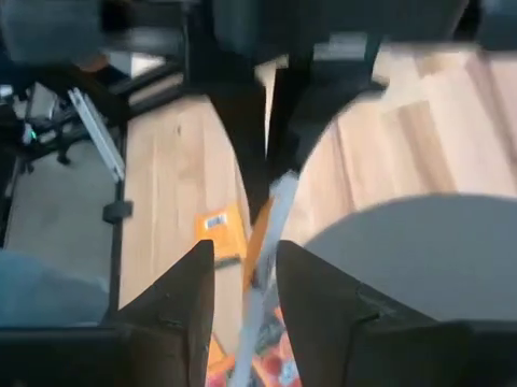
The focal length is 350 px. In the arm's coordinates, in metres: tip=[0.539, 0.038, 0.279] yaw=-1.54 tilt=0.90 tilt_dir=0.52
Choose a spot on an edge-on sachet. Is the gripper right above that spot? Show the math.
Edge-on sachet: pixel (263, 232)
Spot straight below the gripper: (375, 315)
Error right in the picture ≈ -0.009 m
Error up in the picture ≈ 0.018 m
Picture right, in the arm's axes = (cos(yaw), sin(yaw)) = (cos(-1.54), sin(-1.54)) = (0.031, -1.000)
Picture up, in the arm's axes = (-sin(yaw), cos(yaw)) = (1.000, 0.031)
Move = error right × picture right + error up × picture up = -0.009 × (0.031, -1.000) + 0.018 × (1.000, 0.031) = (0.018, 0.010) m
New position = tip + move = (0.539, 0.038) + (0.018, 0.010) = (0.557, 0.048) m
Distance to move = √(0.018² + 0.010²) = 0.021 m
Lined up (within 0.02 m)? 0.021 ≥ 0.02, so no
